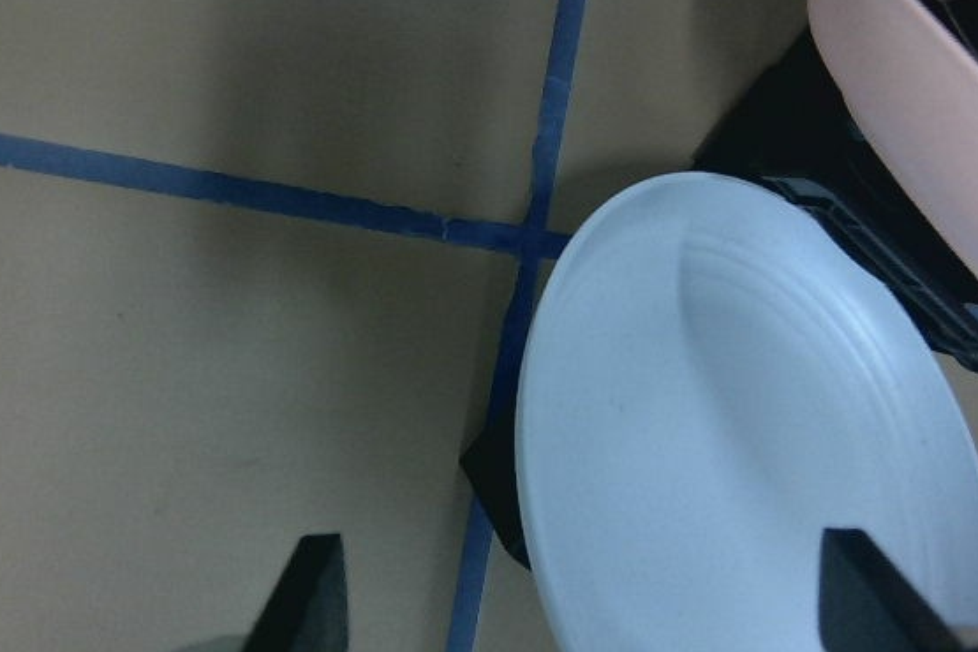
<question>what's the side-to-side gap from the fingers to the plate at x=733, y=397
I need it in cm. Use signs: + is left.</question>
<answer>-6.2</answer>
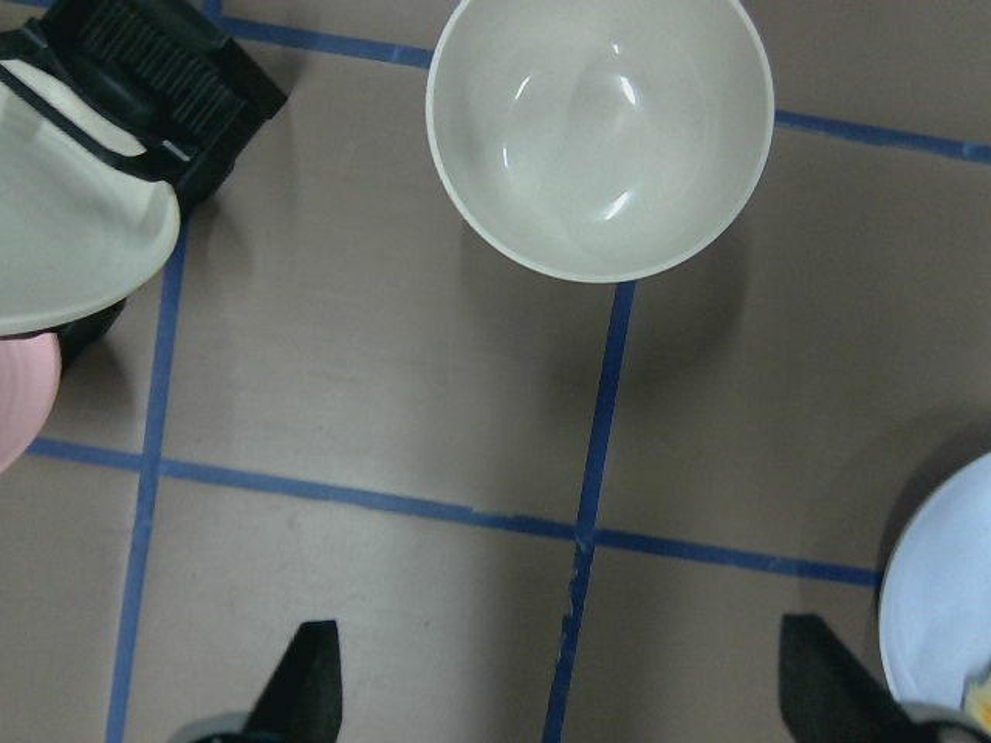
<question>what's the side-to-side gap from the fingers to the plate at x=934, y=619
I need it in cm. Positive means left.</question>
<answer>-22.6</answer>
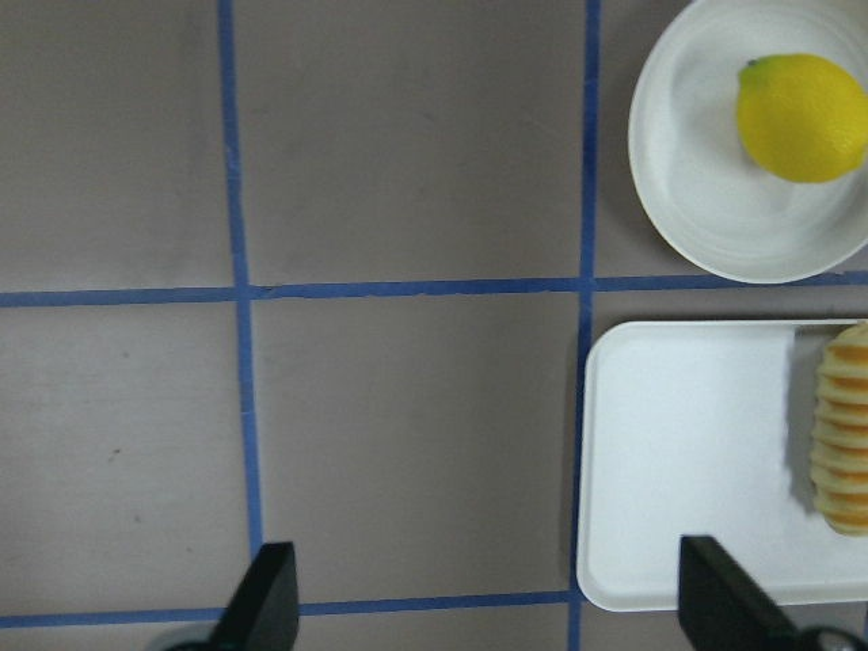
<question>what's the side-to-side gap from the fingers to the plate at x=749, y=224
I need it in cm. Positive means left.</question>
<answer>-20.6</answer>
